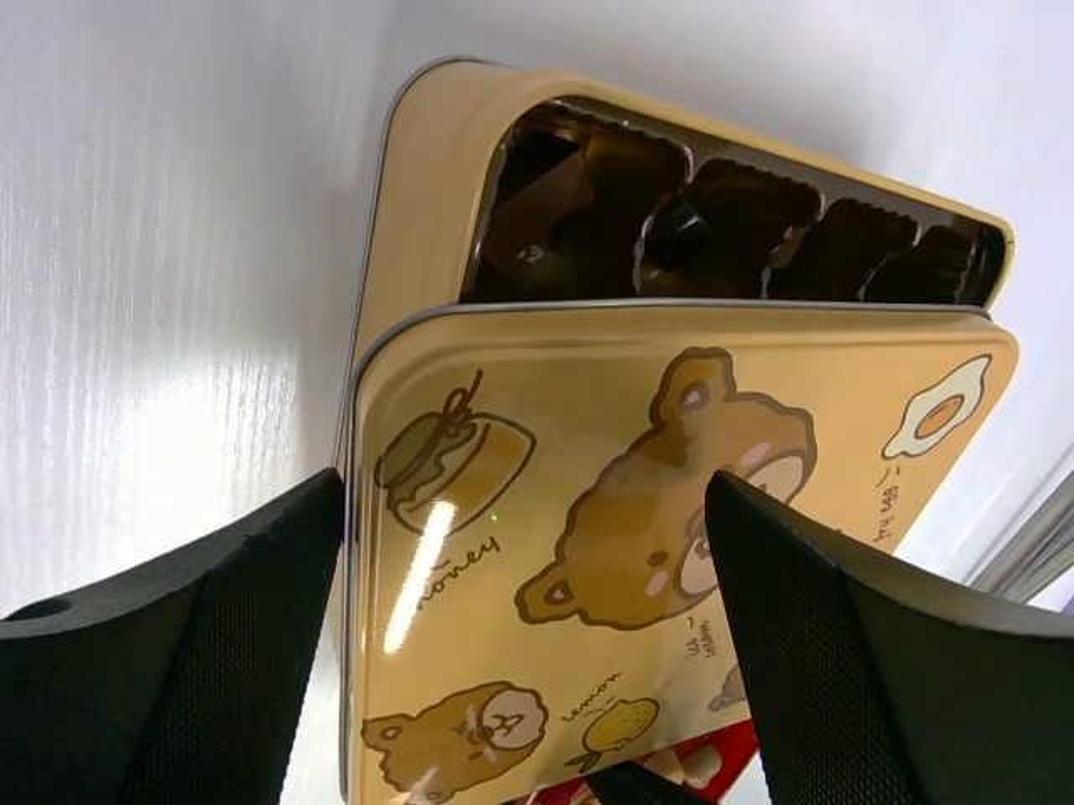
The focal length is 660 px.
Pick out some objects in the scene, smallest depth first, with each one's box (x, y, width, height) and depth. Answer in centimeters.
brown chocolate piece: [482, 151, 112, 119], 14.4 cm
brown chocolate piece: [769, 200, 149, 102], 18.3 cm
red packet: [515, 721, 242, 84], 40.2 cm

